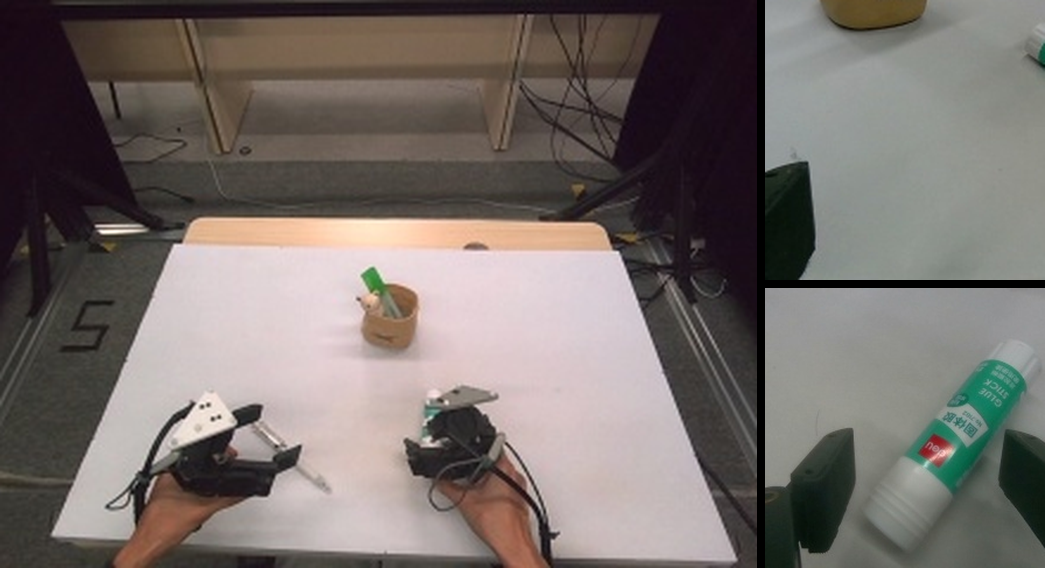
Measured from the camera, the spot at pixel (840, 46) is 0.275 m away.
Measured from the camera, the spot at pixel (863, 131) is 0.217 m away.
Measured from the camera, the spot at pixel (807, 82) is 0.243 m away.
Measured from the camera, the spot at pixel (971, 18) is 0.319 m away.
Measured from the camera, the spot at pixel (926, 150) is 0.210 m away.
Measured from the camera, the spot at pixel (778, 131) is 0.213 m away.
